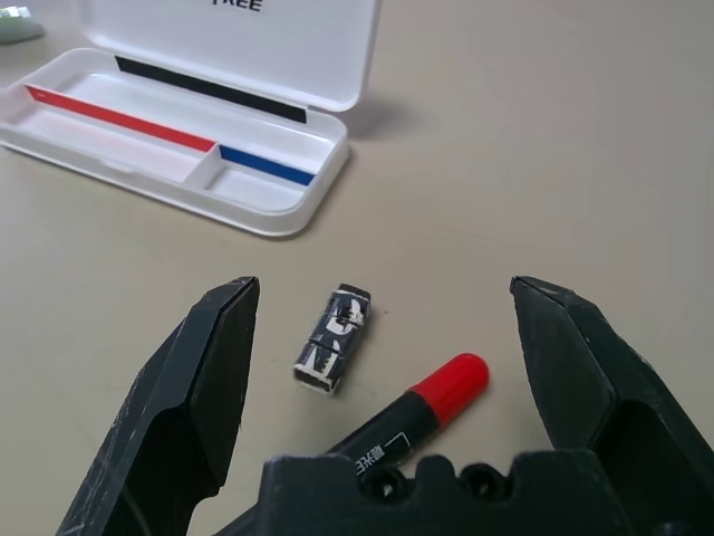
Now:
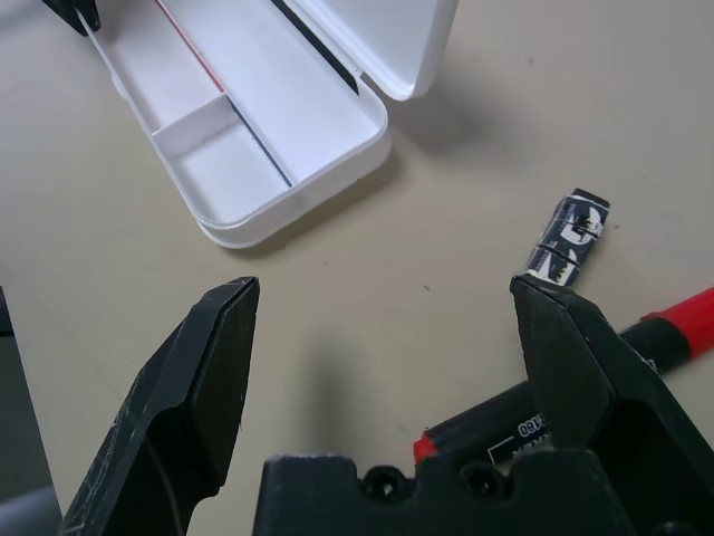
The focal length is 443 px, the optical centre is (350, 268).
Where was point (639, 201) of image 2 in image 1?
[405, 287]
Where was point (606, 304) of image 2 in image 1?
[379, 384]
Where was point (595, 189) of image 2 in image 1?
[368, 280]
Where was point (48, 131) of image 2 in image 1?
out of view
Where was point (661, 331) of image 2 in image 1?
[416, 403]
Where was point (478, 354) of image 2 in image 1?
[261, 454]
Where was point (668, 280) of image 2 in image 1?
[431, 354]
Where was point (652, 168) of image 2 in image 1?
[414, 257]
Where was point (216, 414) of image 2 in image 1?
on the gripper
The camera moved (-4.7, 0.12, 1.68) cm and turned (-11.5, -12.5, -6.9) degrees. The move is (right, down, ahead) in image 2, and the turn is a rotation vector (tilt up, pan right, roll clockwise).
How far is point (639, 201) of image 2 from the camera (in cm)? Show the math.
In image 1: (405, 287)
Lens distortion: small
Without the rotation = (405, 287) rotated by (11.5, 12.5, 6.9) degrees = (511, 209)
Disparity in x = 511 - 639 = -128 px
Pixels from centre = 511 - 350 = 161 px
Depth = (focal length * move right - pixels from centre * move ahead) / disparity = (443 * (-4.7) - 161 * 1.68) / (-128) = (-2082.1 - 270.48) / (-128) = -2352.58 / (-128) = 18.4 cm
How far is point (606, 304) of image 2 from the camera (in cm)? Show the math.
In image 1: (379, 384)
Lens distortion: small
Without the rotation = (379, 384) rotated by (11.5, 12.5, 6.9) degrees = (467, 303)
Disparity in x = 467 - 606 = -139 px
Pixels from centre = 467 - 350 = 117 px
Depth = (focal length * move right - pixels from centre * move ahead) / disparity = (443 * (-4.7) - 117 * 1.68) / (-139) = (-2082.1 - 196.56) / (-139) = -2278.66 / (-139) = 16.4 cm
